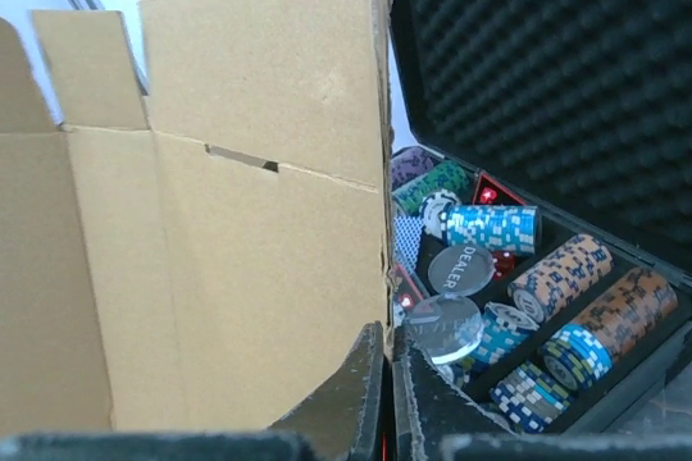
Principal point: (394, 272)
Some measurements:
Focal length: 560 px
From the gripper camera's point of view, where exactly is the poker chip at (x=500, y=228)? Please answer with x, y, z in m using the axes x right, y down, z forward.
(0.080, -0.033, 0.419)
